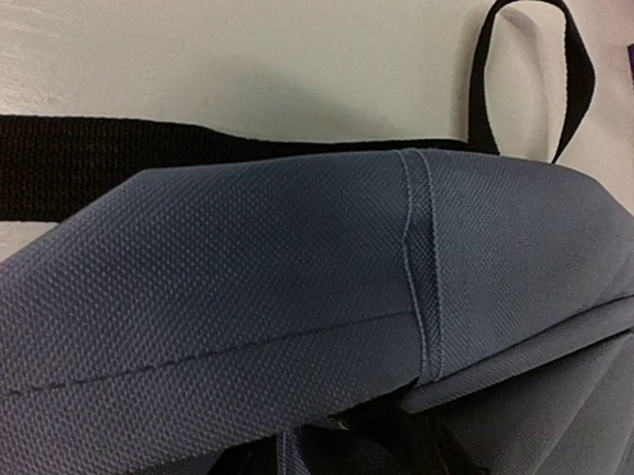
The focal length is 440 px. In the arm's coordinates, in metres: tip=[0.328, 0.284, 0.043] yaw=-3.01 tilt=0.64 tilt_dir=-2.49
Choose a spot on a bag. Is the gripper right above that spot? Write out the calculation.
Bag: pixel (416, 330)
Where the gripper would land: (349, 424)
Offset right in the image ≈ 0.017 m
Offset up in the image ≈ 0.023 m
Image right, in the arm's axes = (cos(yaw), sin(yaw)) = (cos(-3.01), sin(-3.01)) = (-0.991, -0.131)
Image up, in the arm's axes = (-sin(yaw), cos(yaw)) = (0.131, -0.991)
Move = offset right × image right + offset up × image up = 0.017 × (-0.991, -0.131) + 0.023 × (0.131, -0.991) = (-0.014, -0.025) m
New position = tip + move = (0.328, 0.284) + (-0.014, -0.025) = (0.314, 0.259) m
Distance to move = √((-0.014)² + (-0.025)²) = 0.029 m
Lined up (within 0.02 m)? 0.029 ≥ 0.02, so no
